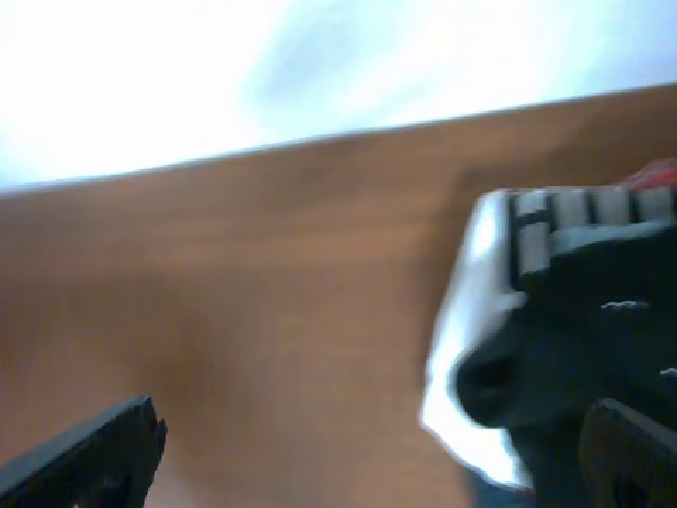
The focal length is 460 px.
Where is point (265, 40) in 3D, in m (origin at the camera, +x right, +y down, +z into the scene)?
(-0.060, -0.179, 0.386)

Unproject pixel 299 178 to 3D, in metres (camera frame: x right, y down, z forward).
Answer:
(-0.044, -0.088, 0.537)

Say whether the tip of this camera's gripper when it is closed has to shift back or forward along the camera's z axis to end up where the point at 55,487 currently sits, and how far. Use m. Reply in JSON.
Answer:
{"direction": "back", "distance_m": 0.027}

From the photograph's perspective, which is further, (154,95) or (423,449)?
(154,95)

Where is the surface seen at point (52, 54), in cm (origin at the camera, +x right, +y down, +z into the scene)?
(-25.4, -17.9, 42.5)

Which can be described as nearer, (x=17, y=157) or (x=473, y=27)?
(x=473, y=27)

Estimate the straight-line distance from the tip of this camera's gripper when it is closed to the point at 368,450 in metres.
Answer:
0.35

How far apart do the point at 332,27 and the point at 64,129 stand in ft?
1.20

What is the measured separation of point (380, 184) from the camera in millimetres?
491

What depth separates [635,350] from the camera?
0.783 feet

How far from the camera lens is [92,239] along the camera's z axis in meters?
0.65

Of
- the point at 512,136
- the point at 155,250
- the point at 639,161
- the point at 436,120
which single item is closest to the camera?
the point at 639,161

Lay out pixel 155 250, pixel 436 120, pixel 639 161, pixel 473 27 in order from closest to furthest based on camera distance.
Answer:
pixel 473 27 → pixel 639 161 → pixel 436 120 → pixel 155 250

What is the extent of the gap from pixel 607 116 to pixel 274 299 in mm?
380

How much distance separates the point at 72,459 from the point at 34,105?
55.6 cm

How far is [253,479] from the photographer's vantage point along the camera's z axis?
454mm

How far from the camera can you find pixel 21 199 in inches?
29.49

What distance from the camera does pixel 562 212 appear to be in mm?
322

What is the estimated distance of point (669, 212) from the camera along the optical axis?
0.28 m

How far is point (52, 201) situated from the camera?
716mm

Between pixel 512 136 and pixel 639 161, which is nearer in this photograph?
pixel 639 161

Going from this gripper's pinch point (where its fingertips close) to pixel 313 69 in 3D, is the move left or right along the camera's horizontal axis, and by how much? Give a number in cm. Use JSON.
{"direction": "left", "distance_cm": 2.8}

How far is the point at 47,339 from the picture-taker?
63.2 cm

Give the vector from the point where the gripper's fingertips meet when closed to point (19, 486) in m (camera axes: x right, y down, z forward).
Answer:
(-0.048, -0.005, -0.033)

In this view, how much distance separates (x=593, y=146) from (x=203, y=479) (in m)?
0.50

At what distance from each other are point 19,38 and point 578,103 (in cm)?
50.8

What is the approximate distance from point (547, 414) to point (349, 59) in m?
0.32
